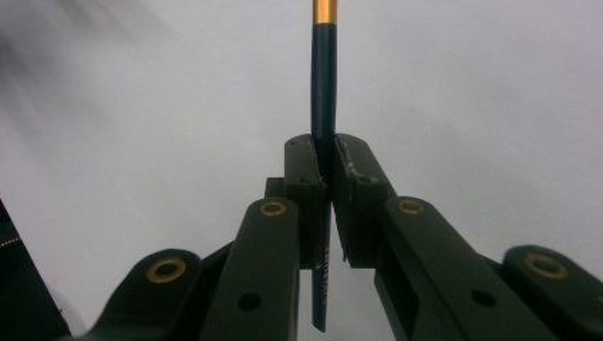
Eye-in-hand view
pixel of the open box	open box not visible
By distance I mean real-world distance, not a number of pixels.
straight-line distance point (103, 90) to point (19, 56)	11.9 cm
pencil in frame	yes
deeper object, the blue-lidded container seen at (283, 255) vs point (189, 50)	not in the image
